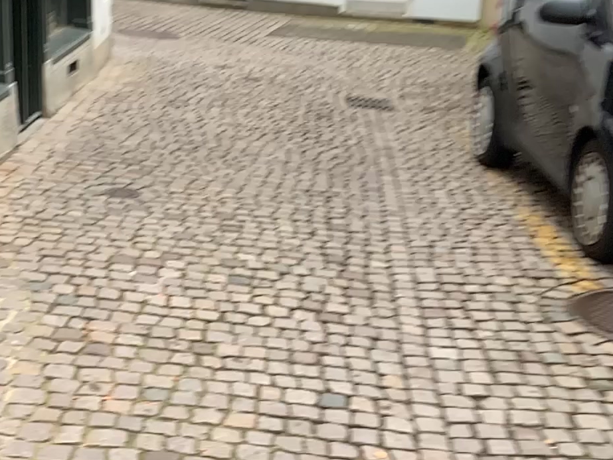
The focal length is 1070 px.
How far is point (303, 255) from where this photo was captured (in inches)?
186

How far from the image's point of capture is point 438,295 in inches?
173

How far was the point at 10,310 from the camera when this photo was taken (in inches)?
149

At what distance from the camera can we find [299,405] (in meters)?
3.33

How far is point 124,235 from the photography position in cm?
474

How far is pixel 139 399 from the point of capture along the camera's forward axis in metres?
3.23

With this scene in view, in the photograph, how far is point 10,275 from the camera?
13.5 ft

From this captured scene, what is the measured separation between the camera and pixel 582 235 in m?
5.06
